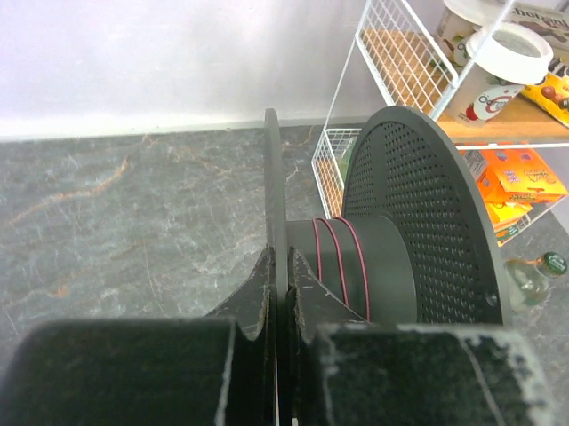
Question: Pixel x=161, y=183 and pixel x=458, y=224: which is further from the camera?
Answer: Pixel x=161, y=183

Question: Is it pixel x=40, y=98 or pixel x=355, y=57 that's farther from the camera?
Answer: Pixel x=355, y=57

Question: Depth of pixel x=139, y=241 from the viewer?
Answer: 19.1 inches

Question: Is it pixel x=423, y=227 or pixel x=212, y=167 that's farther from the camera?
Answer: Pixel x=212, y=167

Question: how far is pixel x=423, y=227 from pixel x=458, y=224 in real life
Answer: 0.9 inches

